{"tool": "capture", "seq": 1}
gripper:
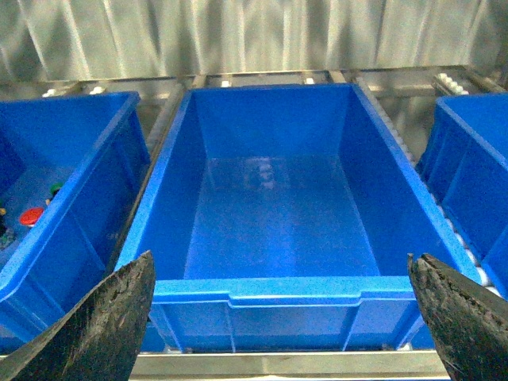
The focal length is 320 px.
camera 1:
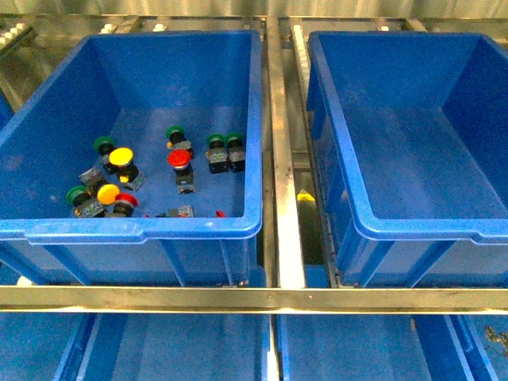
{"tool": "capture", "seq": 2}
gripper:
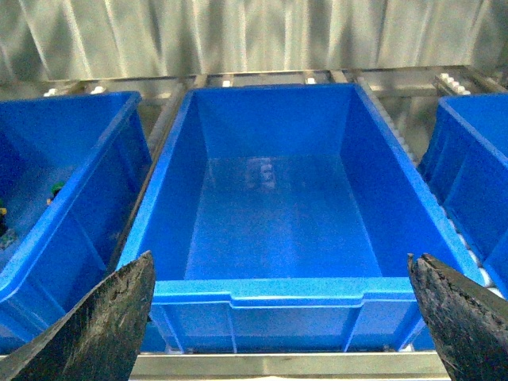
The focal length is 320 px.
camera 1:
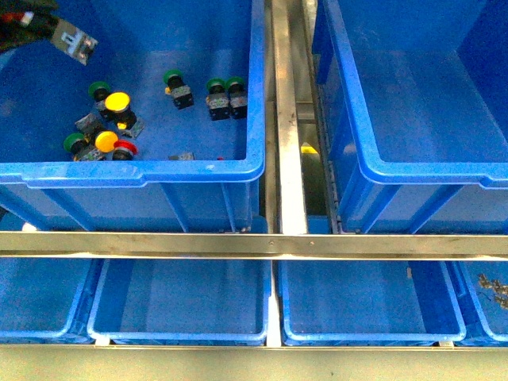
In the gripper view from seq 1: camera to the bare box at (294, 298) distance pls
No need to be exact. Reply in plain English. Estimated at 12in.
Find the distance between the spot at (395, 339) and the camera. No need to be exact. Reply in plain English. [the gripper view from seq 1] Its depth is about 15in.
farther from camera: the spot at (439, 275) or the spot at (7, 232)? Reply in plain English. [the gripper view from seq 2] The more distant is the spot at (7, 232).
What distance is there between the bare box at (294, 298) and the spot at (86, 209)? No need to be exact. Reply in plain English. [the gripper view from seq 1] They're about 13in apart.
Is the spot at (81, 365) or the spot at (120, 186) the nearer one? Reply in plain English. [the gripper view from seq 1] Should be the spot at (81, 365).
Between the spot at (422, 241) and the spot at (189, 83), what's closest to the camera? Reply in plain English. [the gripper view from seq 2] The spot at (422, 241).
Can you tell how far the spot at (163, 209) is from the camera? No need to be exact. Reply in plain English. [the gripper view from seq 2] I'd say 17in.
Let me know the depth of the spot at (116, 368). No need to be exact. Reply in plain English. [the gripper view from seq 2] Roughly 3in from the viewpoint.
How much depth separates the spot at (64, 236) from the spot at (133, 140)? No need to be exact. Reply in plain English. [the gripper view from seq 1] That's about 10in.
